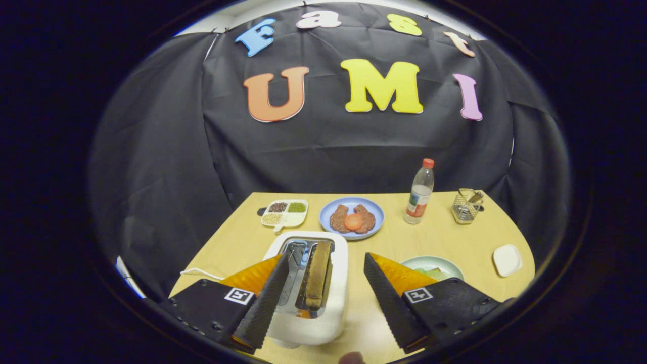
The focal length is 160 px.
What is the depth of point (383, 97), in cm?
60.2
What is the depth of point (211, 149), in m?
0.698
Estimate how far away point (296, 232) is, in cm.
26.8
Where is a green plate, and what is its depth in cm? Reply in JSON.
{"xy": [425, 262], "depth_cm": 30.3}
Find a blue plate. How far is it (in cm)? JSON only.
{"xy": [349, 201], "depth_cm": 59.9}
